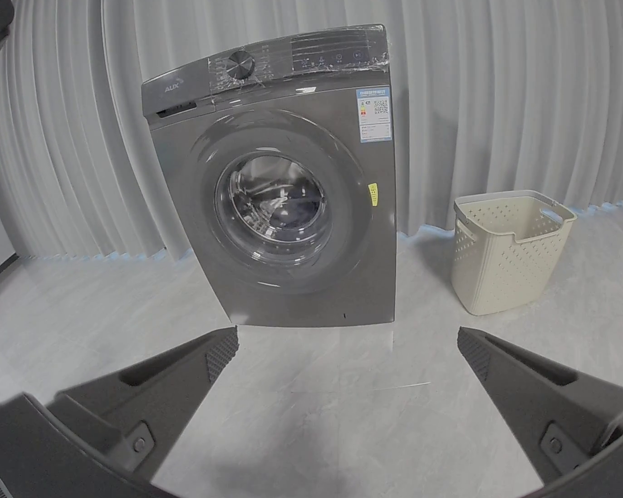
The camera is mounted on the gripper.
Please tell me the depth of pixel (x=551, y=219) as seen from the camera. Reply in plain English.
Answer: The camera sees pixel (x=551, y=219) at a depth of 57.5 centimeters.
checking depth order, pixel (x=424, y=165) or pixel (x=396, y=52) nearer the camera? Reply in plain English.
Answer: Pixel (x=424, y=165) and pixel (x=396, y=52) differ in depth, and the closer of them is pixel (x=396, y=52).
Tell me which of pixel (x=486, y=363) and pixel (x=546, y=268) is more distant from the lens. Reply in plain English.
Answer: Of pixel (x=486, y=363) and pixel (x=546, y=268), the one sitting further away is pixel (x=546, y=268).
